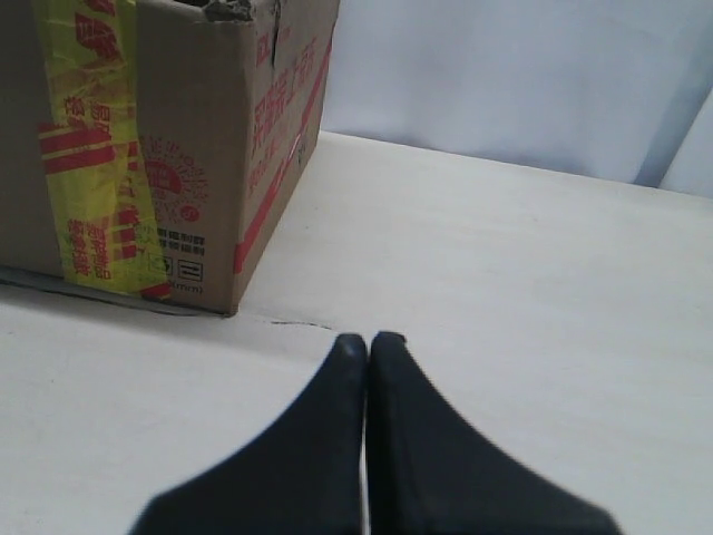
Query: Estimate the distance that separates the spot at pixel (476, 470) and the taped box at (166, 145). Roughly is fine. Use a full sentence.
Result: The real-world distance between the spot at pixel (476, 470) and the taped box at (166, 145) is approximately 0.30 m.
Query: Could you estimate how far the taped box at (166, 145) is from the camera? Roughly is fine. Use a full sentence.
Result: Along the camera's viewing axis, the taped box at (166, 145) is 0.32 m out.
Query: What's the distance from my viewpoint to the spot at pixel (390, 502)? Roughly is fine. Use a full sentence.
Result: The spot at pixel (390, 502) appears at a camera distance of 0.07 m.
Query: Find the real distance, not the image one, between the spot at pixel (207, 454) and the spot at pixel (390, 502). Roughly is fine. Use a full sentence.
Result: The spot at pixel (207, 454) and the spot at pixel (390, 502) sit about 0.26 m from each other.
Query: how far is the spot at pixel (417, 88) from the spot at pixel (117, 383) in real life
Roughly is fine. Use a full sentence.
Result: The straight-line distance between the spot at pixel (117, 383) and the spot at pixel (417, 88) is 0.47 m.
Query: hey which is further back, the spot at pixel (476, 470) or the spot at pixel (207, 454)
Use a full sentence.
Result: Between the spot at pixel (476, 470) and the spot at pixel (207, 454), the greater distance from the camera belongs to the spot at pixel (207, 454).
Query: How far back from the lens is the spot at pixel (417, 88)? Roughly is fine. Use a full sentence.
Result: The camera is separated from the spot at pixel (417, 88) by 0.65 m.
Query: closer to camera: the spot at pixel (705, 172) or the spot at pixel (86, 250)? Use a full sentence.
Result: Of the spot at pixel (705, 172) and the spot at pixel (86, 250), the lower depth value goes to the spot at pixel (86, 250).
